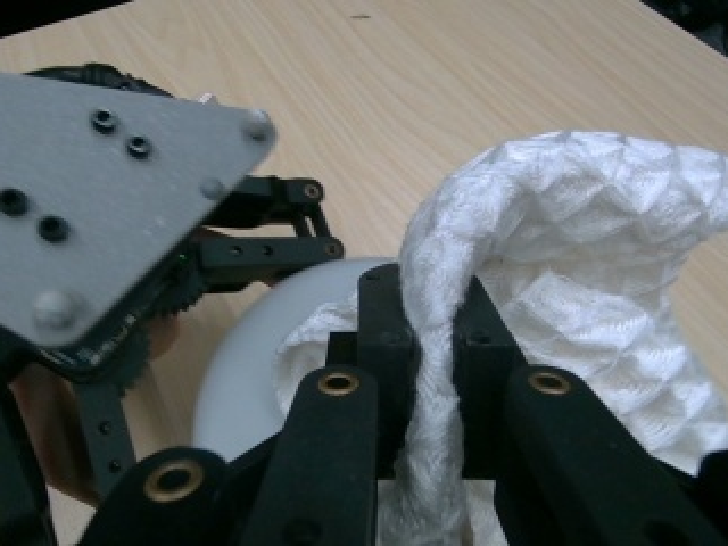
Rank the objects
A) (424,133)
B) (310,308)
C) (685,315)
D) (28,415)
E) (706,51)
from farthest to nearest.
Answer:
(706,51) > (424,133) > (685,315) > (28,415) > (310,308)

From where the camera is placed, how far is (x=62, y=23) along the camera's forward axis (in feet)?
1.242

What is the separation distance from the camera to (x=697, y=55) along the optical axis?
14.79 inches

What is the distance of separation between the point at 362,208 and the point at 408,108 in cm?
9.2

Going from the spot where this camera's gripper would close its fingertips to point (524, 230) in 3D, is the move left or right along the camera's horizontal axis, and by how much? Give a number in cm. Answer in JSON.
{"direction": "right", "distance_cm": 2.6}

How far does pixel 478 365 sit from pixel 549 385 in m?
0.011

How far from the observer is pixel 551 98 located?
0.344m

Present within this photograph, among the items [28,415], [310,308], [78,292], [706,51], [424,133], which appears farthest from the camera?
[706,51]

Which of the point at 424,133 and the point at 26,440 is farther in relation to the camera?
the point at 424,133

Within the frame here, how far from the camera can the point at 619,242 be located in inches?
4.48

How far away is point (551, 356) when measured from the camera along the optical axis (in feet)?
0.421

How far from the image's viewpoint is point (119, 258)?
0.083 m

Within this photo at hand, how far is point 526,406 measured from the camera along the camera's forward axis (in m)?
0.066

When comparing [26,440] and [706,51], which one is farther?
[706,51]

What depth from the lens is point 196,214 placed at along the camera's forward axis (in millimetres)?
92

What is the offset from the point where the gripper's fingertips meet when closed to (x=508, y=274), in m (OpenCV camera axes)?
(0.026, -0.008, 0.011)

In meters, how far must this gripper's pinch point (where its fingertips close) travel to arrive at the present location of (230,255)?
0.067

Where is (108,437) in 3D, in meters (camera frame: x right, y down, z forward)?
(-0.064, 0.042, 0.124)

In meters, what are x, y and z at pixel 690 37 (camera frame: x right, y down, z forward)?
(0.260, -0.187, 0.387)

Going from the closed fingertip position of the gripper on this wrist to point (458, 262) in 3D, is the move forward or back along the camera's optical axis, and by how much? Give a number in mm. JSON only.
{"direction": "back", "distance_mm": 23}

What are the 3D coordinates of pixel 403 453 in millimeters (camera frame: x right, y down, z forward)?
(7, 29, 80)

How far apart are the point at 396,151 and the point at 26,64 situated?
273 millimetres

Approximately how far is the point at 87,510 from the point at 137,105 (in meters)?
0.187

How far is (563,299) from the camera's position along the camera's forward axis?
0.418 feet

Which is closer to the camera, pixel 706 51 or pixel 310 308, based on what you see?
pixel 310 308

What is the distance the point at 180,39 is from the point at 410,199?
0.225 meters

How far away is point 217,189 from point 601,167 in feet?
0.250
